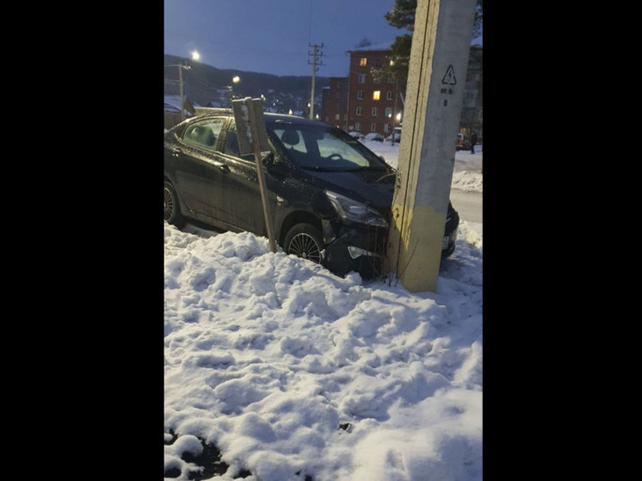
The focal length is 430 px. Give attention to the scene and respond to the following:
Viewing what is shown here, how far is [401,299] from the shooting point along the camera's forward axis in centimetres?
425

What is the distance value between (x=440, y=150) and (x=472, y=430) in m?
2.53

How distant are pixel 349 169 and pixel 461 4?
2.22 metres

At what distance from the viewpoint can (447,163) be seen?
417cm

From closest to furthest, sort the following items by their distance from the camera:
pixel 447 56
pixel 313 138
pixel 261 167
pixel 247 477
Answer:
1. pixel 247 477
2. pixel 447 56
3. pixel 261 167
4. pixel 313 138

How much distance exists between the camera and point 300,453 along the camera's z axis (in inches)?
93.7

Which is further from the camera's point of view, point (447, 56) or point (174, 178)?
point (174, 178)

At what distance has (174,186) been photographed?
6.29m

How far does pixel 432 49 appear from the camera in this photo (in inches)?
152

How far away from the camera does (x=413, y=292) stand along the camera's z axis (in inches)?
175

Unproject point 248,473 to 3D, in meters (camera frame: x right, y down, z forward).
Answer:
(-0.38, 1.21, 2.24)

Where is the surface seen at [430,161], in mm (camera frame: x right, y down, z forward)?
(1053, -760, 4152)

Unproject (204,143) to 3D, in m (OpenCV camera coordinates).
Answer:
(-1.63, -1.36, 6.05)

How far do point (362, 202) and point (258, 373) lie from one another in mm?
2294

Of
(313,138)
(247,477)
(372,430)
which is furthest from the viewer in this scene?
(313,138)

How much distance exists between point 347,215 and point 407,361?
5.63 ft

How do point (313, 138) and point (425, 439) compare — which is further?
point (313, 138)

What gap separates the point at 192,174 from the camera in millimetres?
6016

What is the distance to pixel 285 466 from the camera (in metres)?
2.27

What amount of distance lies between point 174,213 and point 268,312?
306cm

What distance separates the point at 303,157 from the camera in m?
5.41

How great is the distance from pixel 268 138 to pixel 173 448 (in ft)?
12.8

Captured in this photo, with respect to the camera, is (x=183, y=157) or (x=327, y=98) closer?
(x=183, y=157)
